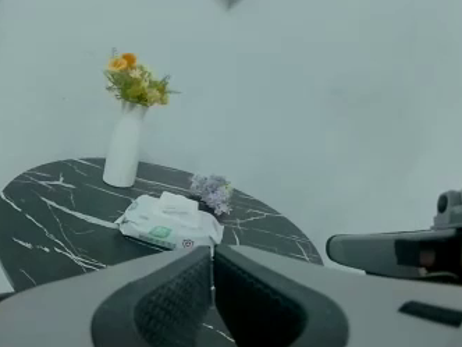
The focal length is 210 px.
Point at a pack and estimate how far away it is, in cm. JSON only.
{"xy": [167, 220], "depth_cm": 37.1}
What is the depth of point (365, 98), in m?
0.62
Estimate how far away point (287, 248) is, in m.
0.48
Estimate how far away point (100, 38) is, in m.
0.63
